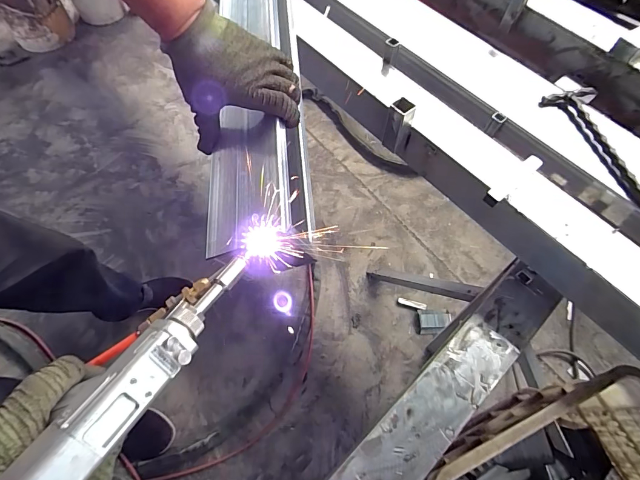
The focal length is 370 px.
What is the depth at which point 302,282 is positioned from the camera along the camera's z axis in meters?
1.22

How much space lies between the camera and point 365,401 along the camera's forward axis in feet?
3.48

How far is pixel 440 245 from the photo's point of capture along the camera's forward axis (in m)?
1.29

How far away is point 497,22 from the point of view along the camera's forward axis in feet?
2.53

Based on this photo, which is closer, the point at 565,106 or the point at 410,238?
the point at 565,106

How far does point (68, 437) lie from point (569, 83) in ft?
2.87

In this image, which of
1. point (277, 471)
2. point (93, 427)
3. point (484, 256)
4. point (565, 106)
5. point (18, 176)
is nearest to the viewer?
point (93, 427)

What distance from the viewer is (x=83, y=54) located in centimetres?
173.6

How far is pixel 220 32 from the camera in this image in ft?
1.32

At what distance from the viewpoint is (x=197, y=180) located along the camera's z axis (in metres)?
1.41

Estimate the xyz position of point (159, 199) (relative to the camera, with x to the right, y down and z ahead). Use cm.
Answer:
(-60.8, -15.5, 137.9)

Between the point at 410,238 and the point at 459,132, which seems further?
the point at 410,238

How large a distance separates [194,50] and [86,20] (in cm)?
195.5

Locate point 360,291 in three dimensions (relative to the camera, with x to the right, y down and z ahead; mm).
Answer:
(134, 173, 1218)

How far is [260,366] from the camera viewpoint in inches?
43.33

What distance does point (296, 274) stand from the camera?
122.6 cm

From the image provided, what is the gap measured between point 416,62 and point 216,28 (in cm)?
44.5

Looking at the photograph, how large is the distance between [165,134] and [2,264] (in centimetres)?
103.0

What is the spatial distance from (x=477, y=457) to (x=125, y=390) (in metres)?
0.43

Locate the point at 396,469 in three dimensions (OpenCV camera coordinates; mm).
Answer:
(93, 280, 445)

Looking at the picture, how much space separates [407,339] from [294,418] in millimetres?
412

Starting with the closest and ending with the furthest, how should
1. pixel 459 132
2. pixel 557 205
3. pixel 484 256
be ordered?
pixel 557 205 < pixel 459 132 < pixel 484 256

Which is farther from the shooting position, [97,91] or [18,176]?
[97,91]
